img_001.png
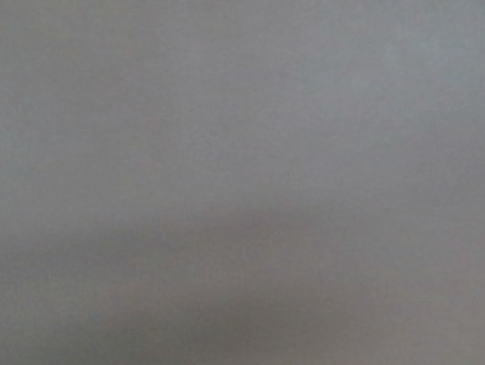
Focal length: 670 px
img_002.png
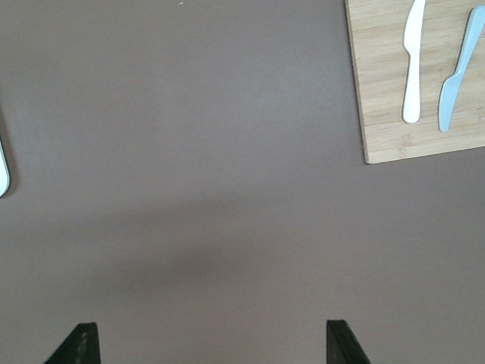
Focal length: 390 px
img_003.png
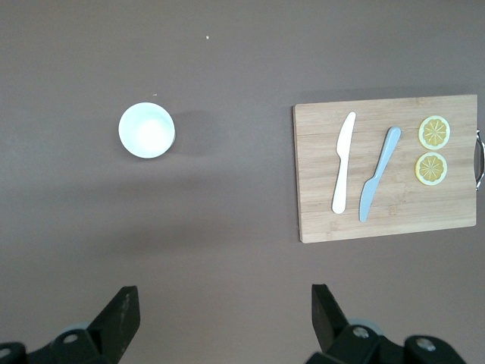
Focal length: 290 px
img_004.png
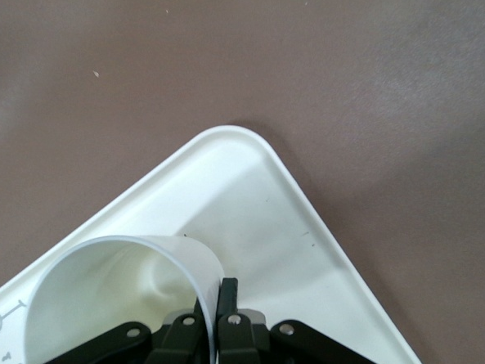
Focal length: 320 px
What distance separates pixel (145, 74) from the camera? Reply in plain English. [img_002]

That's 56cm.

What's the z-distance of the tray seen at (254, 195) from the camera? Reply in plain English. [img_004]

The tray seen at (254, 195) sits about 20cm away.

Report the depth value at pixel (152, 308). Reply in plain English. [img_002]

It's 60cm away.

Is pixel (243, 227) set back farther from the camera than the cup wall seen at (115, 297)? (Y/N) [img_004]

Y

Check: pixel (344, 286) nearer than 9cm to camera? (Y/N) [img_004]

N

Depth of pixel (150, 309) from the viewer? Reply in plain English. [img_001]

Maybe 60cm.

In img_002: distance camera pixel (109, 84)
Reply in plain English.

Looks like 56cm.

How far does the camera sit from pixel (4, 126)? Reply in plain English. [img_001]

I'd say 60cm.

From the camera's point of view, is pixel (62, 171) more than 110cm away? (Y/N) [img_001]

N

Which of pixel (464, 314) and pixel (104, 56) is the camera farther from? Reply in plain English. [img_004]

Pixel (104, 56) is further.

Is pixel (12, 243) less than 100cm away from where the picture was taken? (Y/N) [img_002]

Y

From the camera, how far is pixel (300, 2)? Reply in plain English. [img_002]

The depth is 54cm.

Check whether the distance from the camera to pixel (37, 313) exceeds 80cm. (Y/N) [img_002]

N

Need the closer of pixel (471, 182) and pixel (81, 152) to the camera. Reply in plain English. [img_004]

Pixel (471, 182).

